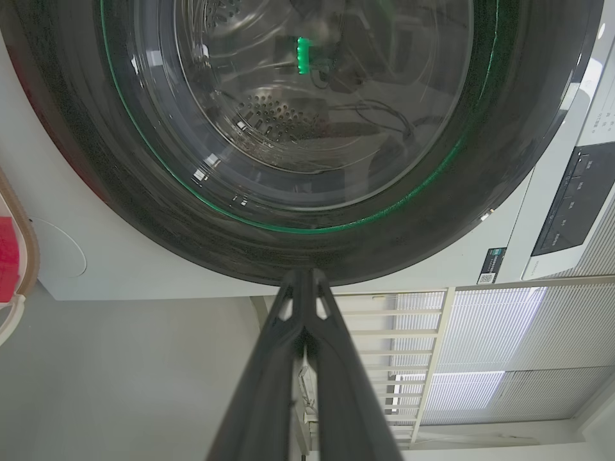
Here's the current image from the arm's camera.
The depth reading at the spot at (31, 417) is 0.48 meters.
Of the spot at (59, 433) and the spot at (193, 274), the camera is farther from the spot at (59, 433).
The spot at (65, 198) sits 0.40 meters from the camera.
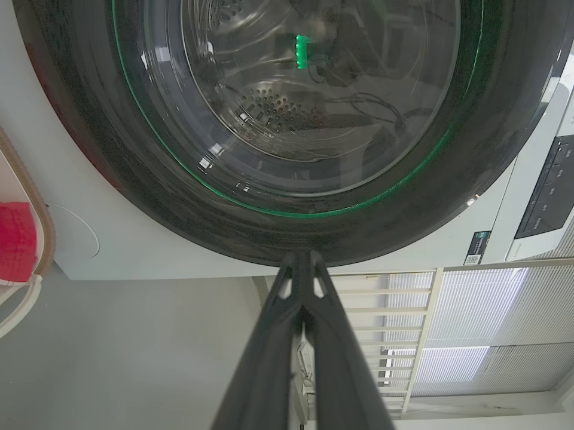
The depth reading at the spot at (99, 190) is 0.41 meters.
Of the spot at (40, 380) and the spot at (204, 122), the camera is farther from the spot at (40, 380).
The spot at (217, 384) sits 1.21 meters from the camera.
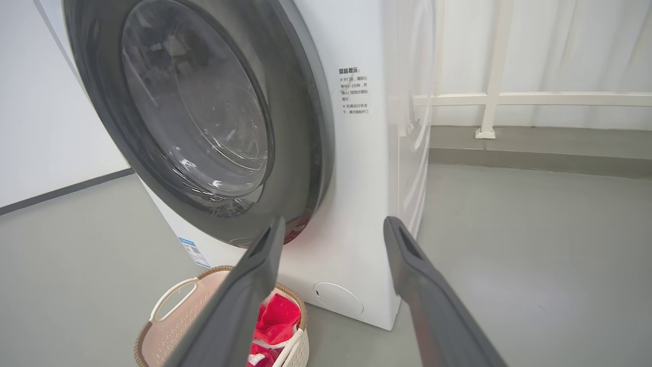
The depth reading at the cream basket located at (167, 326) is 0.50 meters.
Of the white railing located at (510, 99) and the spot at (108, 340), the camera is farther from the white railing located at (510, 99).
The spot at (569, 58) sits 0.83 meters from the camera.
